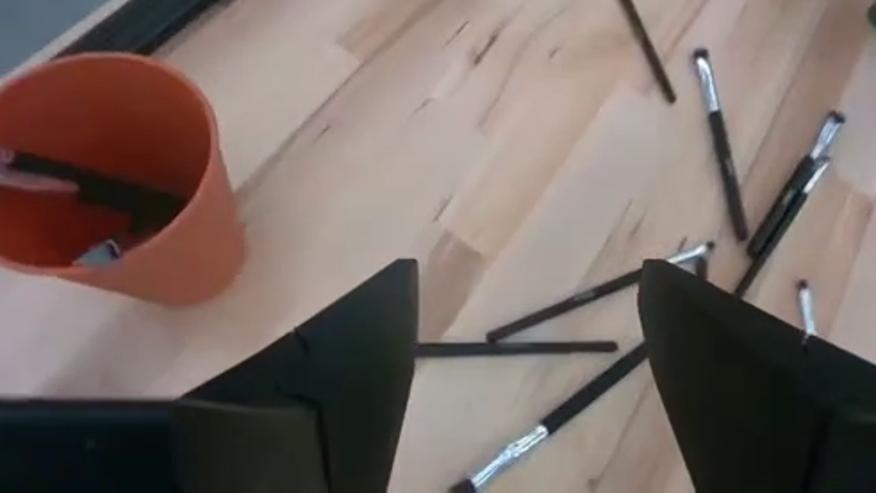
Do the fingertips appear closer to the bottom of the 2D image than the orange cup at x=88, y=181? Yes.
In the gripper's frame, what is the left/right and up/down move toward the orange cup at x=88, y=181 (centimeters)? Shift 16.2 centimeters left and 2.0 centimeters down.
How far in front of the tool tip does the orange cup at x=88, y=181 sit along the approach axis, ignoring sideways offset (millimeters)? The orange cup at x=88, y=181 is 106 millimeters ahead.
